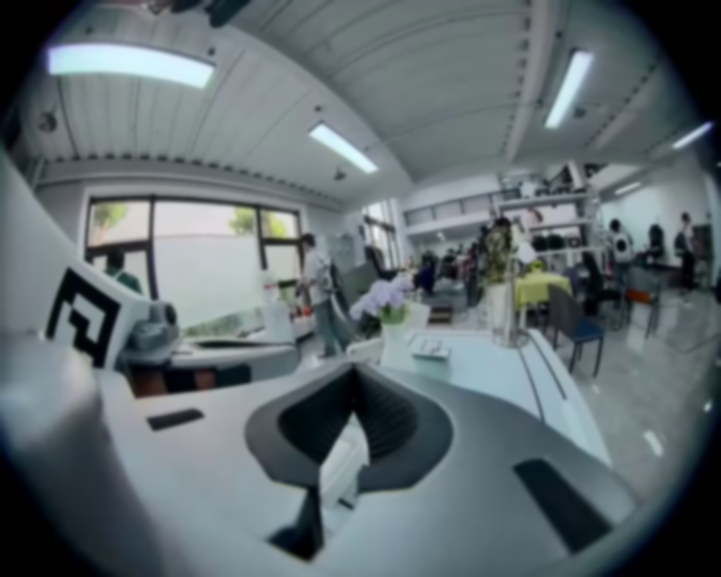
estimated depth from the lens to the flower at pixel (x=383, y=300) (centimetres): 38
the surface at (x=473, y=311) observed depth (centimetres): 264
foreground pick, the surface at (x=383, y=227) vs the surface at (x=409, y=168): surface at (x=409, y=168)
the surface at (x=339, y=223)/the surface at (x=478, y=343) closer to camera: surface at (x=478, y=343)
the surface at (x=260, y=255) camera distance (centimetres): 271
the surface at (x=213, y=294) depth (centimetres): 216
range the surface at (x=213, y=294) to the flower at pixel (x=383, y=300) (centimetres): 288
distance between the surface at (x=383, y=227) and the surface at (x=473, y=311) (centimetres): 341
